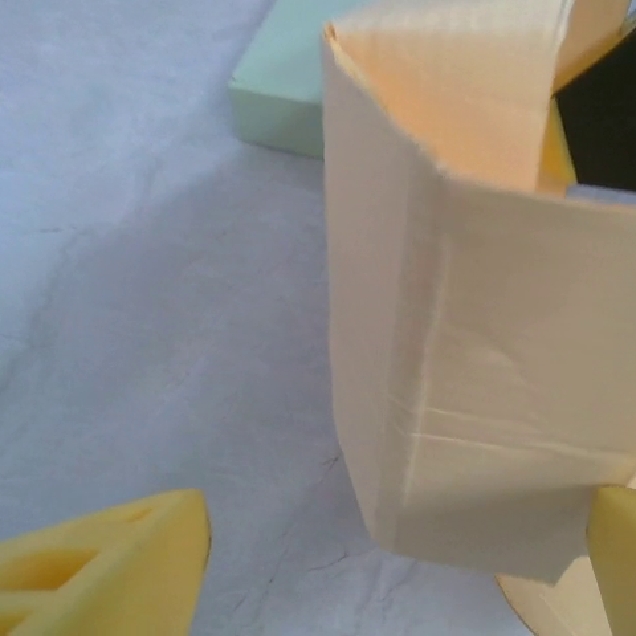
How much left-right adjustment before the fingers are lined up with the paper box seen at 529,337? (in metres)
Right 0.017 metres
